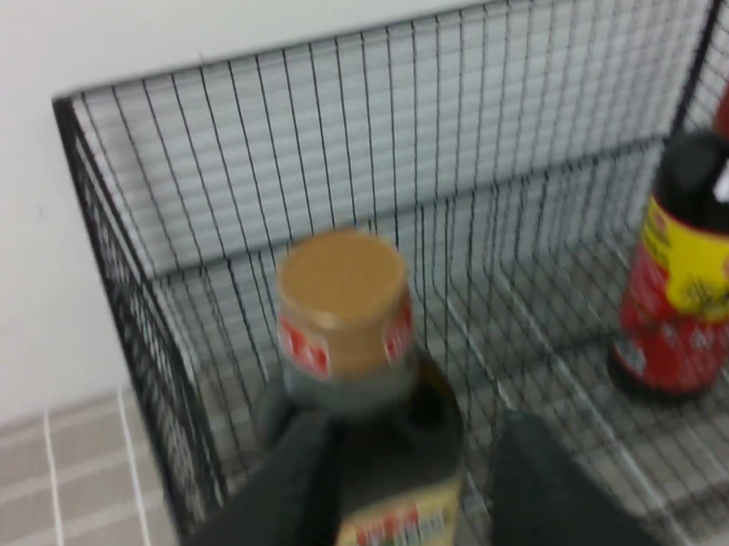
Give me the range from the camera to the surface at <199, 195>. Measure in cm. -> 41.5 cm.
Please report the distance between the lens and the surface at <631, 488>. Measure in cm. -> 43.4 cm.
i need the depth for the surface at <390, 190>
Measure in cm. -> 47.5 cm.
